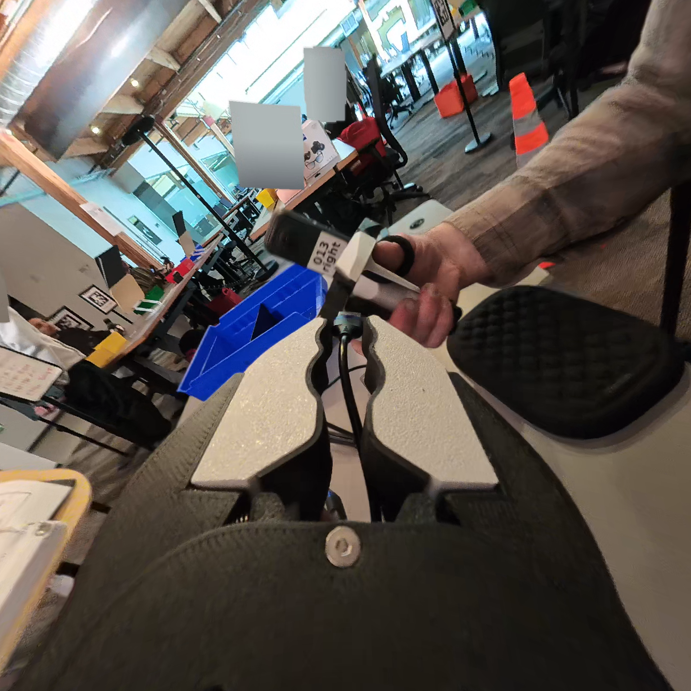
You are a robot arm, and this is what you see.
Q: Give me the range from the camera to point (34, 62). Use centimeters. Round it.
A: Its depth is about 257 centimeters.
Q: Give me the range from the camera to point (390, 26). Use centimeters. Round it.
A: Its depth is about 494 centimeters.
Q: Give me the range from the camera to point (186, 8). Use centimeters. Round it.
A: Its depth is about 454 centimeters.
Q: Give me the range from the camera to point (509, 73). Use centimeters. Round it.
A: Its depth is about 199 centimeters.
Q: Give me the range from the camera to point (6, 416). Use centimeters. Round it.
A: Its depth is about 416 centimeters.
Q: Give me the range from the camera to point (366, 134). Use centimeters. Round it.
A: Its depth is about 208 centimeters.
